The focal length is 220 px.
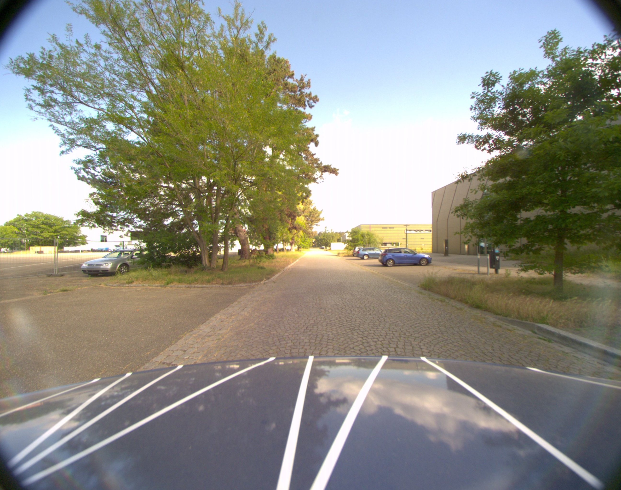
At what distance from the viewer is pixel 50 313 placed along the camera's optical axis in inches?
224

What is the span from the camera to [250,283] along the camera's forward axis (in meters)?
9.46

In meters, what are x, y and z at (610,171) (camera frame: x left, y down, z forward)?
(-6.83, -1.73, 4.98)

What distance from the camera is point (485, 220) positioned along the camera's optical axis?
704 centimetres

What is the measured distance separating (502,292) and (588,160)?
14.0 ft

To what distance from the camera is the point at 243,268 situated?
1546cm

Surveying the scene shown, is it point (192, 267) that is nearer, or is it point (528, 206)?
point (528, 206)

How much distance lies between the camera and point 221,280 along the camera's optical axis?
30.6ft

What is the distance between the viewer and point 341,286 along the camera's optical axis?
8.96 meters

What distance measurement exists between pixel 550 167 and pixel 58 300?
1450cm

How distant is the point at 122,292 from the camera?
8310mm

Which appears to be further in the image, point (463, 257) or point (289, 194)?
point (463, 257)

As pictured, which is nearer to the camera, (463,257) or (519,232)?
(519,232)

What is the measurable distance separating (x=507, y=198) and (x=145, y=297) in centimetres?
1160

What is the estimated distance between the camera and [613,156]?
198 inches

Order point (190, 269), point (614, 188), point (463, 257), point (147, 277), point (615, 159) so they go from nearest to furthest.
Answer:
point (614, 188)
point (615, 159)
point (147, 277)
point (190, 269)
point (463, 257)

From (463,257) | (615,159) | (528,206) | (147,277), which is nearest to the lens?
(615,159)

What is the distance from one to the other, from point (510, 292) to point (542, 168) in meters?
4.11

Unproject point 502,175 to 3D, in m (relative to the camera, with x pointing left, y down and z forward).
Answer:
(-5.28, -2.01, 6.04)

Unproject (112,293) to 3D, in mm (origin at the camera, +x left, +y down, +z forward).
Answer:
(7401, 1725, 8096)

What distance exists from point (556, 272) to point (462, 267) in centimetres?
1072

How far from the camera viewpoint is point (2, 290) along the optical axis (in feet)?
28.6

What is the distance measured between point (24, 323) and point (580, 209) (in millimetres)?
12592
